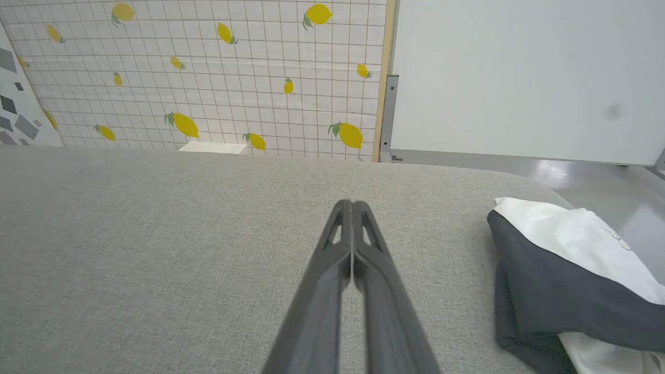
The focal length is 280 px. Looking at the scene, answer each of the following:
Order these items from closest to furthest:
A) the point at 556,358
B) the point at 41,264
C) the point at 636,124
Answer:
the point at 556,358
the point at 41,264
the point at 636,124

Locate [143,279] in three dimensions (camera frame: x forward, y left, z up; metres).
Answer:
(0.260, 0.173, -0.085)

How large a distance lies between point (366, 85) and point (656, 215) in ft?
3.719

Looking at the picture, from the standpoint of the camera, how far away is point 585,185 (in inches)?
42.85

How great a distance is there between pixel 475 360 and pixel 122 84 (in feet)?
4.041

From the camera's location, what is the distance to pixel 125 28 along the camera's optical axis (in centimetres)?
85.9

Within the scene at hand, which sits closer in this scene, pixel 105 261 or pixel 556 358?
pixel 556 358

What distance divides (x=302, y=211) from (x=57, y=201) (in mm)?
321

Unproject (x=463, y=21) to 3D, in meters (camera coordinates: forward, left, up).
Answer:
(0.853, -0.415, 0.523)

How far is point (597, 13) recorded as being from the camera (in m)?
0.788

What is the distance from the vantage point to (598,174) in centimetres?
115.3

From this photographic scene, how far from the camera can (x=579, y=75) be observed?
2.921 feet

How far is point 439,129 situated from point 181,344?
1.052 metres

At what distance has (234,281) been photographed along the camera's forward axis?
0.850 feet

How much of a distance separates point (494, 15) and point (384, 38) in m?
0.373

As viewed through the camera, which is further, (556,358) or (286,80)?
(286,80)

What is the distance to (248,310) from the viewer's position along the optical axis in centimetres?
23.6

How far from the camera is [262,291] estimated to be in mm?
251

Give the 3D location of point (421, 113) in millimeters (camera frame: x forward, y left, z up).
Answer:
(1034, -335, 274)

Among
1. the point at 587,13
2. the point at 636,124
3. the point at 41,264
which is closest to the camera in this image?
the point at 41,264

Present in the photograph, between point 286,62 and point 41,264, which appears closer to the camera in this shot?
point 41,264

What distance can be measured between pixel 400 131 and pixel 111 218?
0.954 meters

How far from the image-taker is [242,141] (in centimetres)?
103.1
